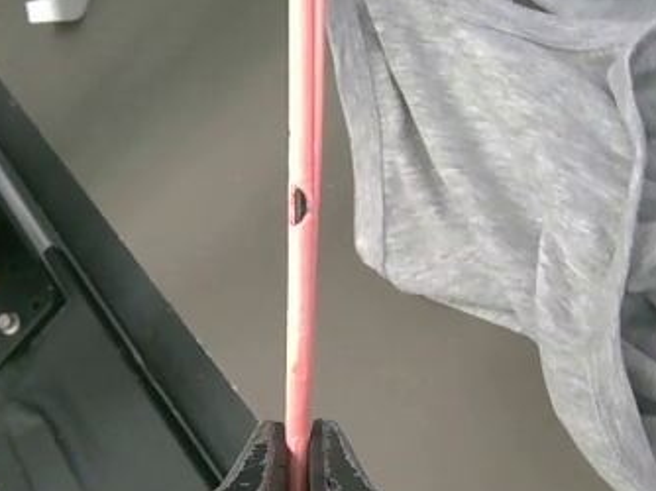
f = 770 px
Who's closer to the camera, the point at [588, 281] or the point at [370, 364]? -> point at [588, 281]
Who's closer to the camera, the point at [152, 454] or the point at [592, 134]? -> point at [592, 134]
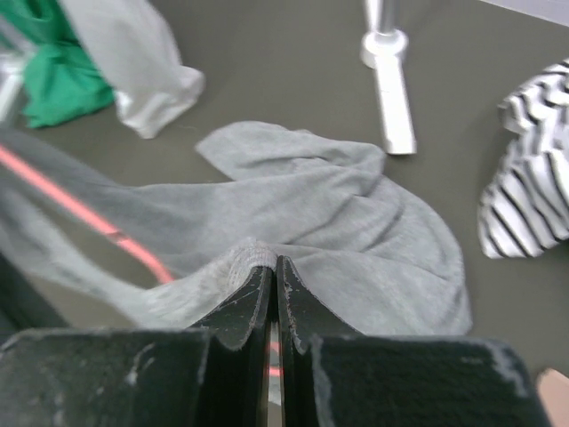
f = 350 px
Who's closer to the camera, the point at [389, 235] or the point at [444, 20]? -> point at [389, 235]
Who's closer to the camera, the point at [16, 36] or the point at [552, 400]? -> point at [552, 400]
